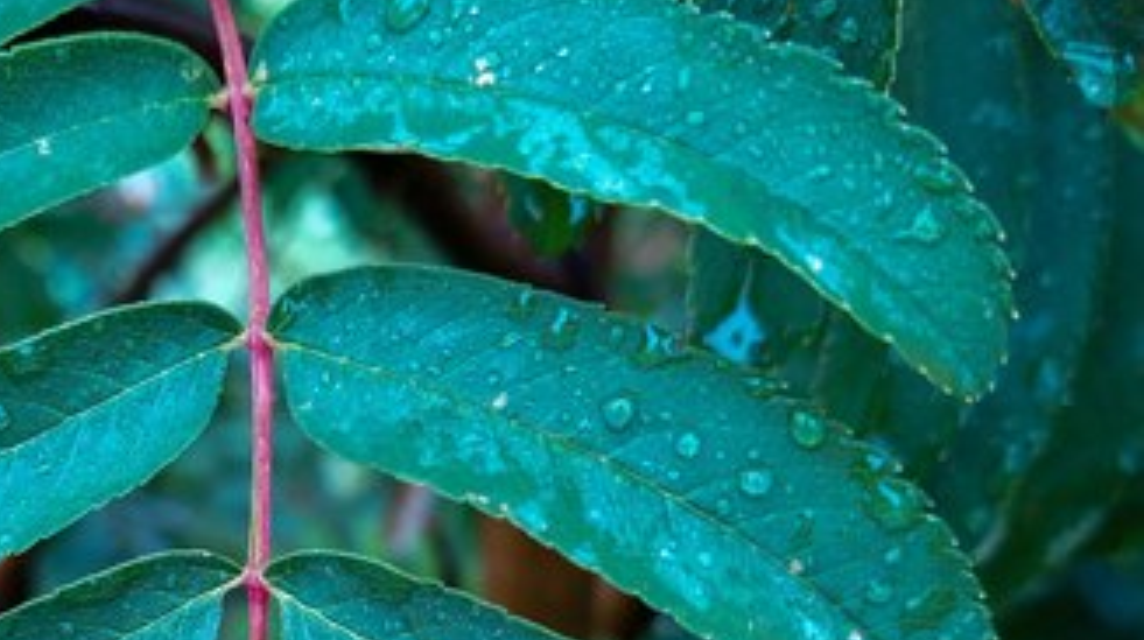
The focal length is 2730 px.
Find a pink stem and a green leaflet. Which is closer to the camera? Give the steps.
Pink stem: at (260, 358), depth: about 18.0 cm
Green leaflet: at (655, 131), depth: about 16.0 cm
Depths: 16.0 < 18.0
Closer: green leaflet
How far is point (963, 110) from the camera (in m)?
0.203
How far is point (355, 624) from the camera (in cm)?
17.6
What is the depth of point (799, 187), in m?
0.157
